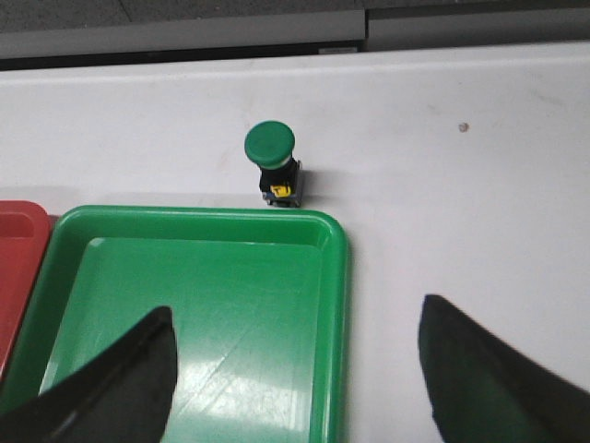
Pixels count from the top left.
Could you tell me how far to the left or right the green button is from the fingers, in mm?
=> 20 millimetres to the left.
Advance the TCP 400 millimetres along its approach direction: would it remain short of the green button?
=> No.
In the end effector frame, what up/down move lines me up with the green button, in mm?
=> 3 millimetres up.
